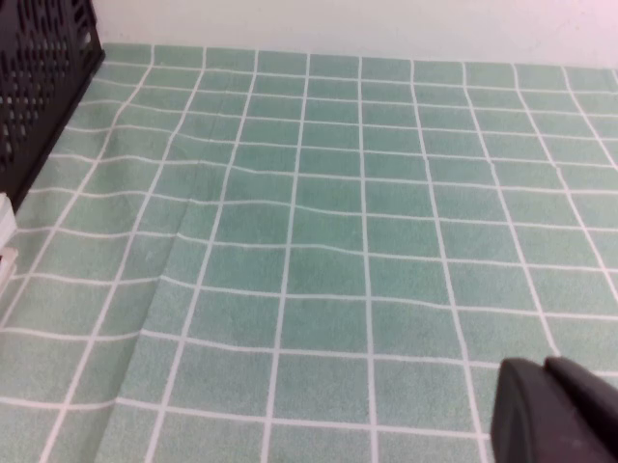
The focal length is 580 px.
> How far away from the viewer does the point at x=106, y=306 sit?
31.0 cm.
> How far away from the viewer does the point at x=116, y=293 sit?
31.7 cm.
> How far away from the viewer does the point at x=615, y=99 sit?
51.2 cm.
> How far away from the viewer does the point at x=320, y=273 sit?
33.8 cm.
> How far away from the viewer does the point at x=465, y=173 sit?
42.2 cm.
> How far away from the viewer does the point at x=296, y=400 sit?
27.4 cm.
